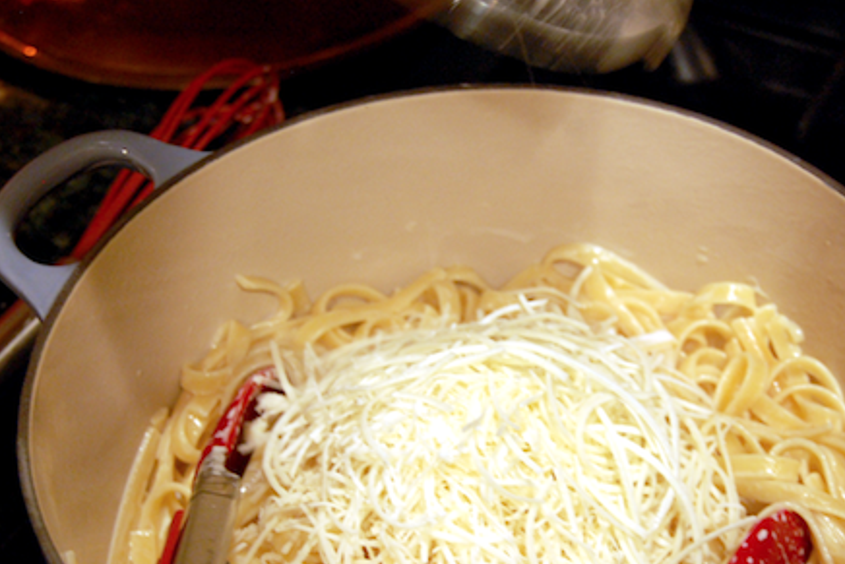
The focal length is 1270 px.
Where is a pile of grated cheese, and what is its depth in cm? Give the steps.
Location: (499, 471)
Edges: (262, 456), (731, 483)
Apparent size = √((731 − 262)² + (483 − 456)²) = 470 px
Physical size ≈ 15.0 cm
Distance from the camera = focal length × physical size ÷ apparent size = 1270 × 15.0 ÷ 470 = 40.5 cm
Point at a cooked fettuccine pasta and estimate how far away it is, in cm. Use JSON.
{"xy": [518, 477], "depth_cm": 40.0}
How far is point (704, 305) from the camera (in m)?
0.485
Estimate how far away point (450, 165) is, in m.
0.472
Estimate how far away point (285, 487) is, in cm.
41.0
